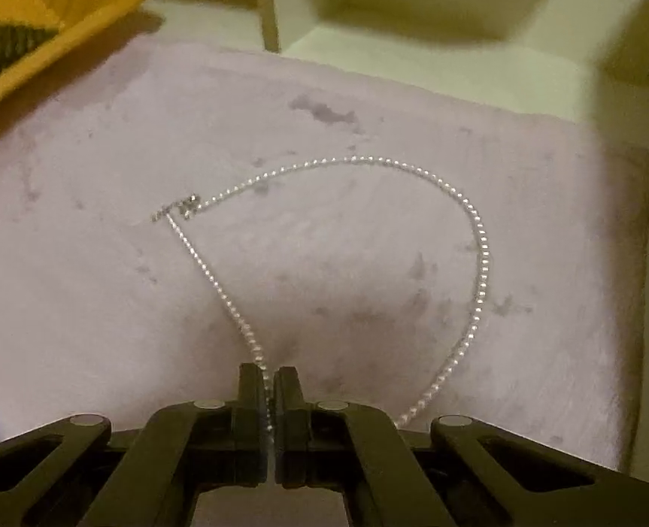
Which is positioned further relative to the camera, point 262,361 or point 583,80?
point 583,80

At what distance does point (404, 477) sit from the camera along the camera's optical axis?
0.234 ft

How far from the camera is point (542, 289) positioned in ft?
0.661

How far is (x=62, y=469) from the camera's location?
6.7 centimetres

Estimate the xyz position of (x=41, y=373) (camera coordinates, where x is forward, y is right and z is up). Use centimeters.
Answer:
(18.2, -10.1, -4.1)

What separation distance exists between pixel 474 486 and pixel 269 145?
214mm

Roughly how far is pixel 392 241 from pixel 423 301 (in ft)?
0.101

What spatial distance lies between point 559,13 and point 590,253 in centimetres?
18.7

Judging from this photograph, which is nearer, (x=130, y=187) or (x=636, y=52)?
(x=130, y=187)

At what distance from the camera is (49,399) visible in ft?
0.574

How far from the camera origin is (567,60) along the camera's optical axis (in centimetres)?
32.8

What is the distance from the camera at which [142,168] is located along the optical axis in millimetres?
253

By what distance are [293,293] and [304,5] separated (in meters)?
0.221

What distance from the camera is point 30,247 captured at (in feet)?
0.727

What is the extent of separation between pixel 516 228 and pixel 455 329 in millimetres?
58

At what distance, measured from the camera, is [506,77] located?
1.027 ft

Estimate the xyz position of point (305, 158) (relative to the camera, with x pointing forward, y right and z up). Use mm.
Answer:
(254, -8, 48)

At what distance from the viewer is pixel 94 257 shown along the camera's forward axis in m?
0.217

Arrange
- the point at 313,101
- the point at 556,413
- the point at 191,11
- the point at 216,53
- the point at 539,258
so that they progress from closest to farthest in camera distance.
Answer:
the point at 556,413 → the point at 539,258 → the point at 313,101 → the point at 216,53 → the point at 191,11

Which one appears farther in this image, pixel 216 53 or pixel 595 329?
pixel 216 53

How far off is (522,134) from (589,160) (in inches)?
1.46

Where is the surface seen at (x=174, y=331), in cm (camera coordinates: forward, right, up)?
(19.4, -5.3, -2.5)

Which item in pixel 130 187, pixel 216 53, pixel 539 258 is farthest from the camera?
pixel 216 53
